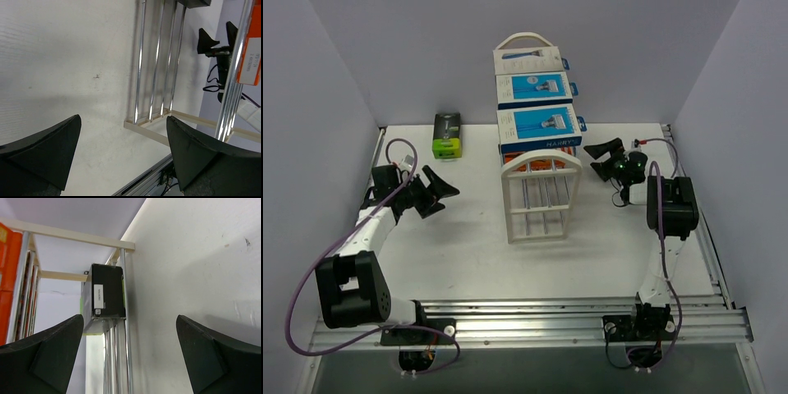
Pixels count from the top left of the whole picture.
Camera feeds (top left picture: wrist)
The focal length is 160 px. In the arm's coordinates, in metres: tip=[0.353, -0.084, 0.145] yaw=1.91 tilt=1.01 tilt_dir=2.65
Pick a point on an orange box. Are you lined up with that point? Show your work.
Orange box: pixel (250, 53)
Going straight down, the gripper lands at: (58, 94)
Error right in the picture ≈ 0.172 m
Error up in the picture ≈ 0.060 m
Picture right, in the arm's axes = (cos(yaw), sin(yaw)) = (cos(1.91), sin(1.91)) = (-0.333, 0.943)
Picture up, in the arm's axes = (-sin(yaw), cos(yaw)) = (-0.943, -0.333)
Move = error right * picture right + error up * picture up = 0.172 * (-0.333, 0.943) + 0.060 * (-0.943, -0.333) = (-0.114, 0.142) m
Goal = tip + move = (0.353, -0.084) + (-0.114, 0.142) = (0.239, 0.058) m
Distance to move = sqrt((-0.114)^2 + 0.142^2) = 0.182 m
Lined up (within 0.02 m)? 0.182 >= 0.02, so no
